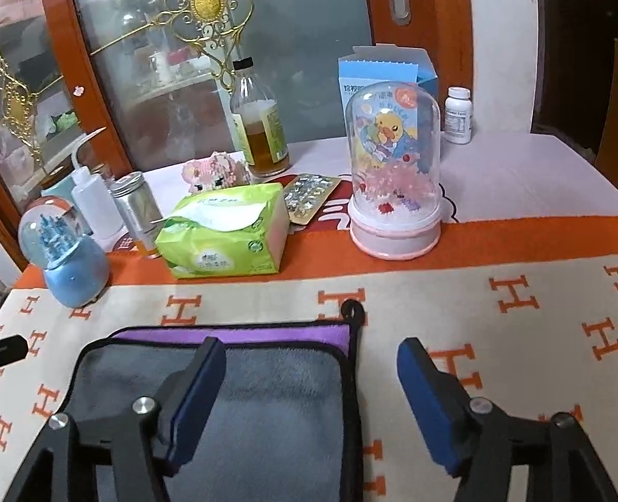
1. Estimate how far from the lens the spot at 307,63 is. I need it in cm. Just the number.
54.7
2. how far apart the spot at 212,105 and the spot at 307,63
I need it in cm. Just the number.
22.1
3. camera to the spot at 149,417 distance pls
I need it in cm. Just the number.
6.7
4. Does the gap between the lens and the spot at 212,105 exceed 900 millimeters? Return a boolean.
False
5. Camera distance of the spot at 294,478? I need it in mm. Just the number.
171
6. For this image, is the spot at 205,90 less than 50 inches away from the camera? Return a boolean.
True
